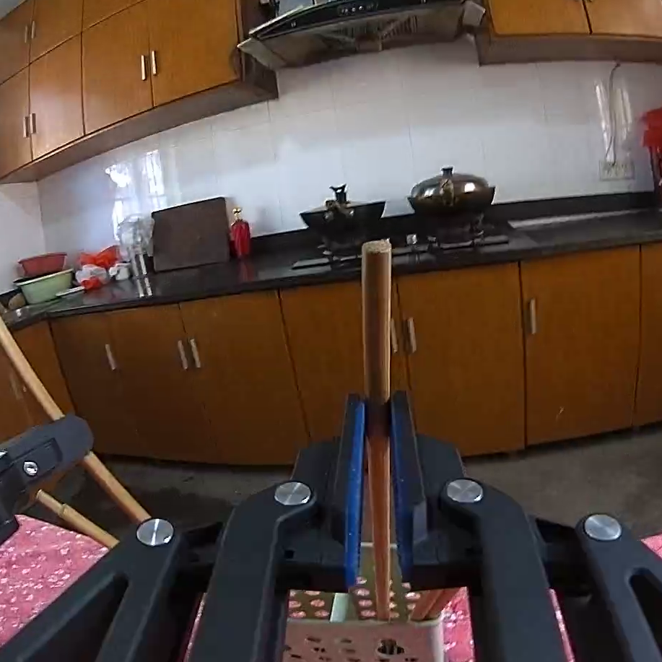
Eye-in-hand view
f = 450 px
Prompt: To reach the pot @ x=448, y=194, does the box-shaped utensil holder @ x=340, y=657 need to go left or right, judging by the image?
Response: right

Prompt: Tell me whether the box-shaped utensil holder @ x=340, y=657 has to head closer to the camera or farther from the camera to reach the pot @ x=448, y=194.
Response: farther

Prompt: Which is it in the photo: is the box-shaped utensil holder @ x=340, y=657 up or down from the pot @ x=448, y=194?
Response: down

